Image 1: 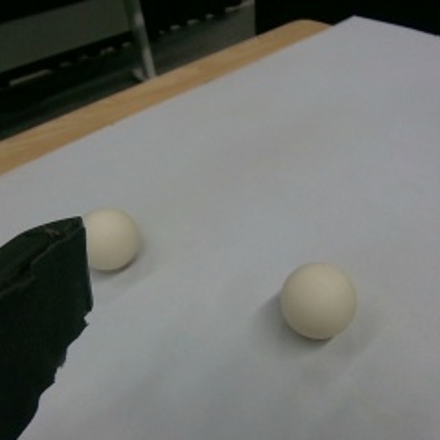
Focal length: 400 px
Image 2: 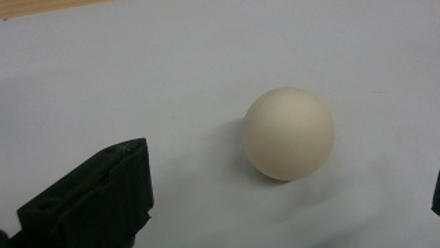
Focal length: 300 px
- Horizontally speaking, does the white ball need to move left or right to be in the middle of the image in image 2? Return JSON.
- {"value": "left"}
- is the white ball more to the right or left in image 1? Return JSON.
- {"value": "right"}
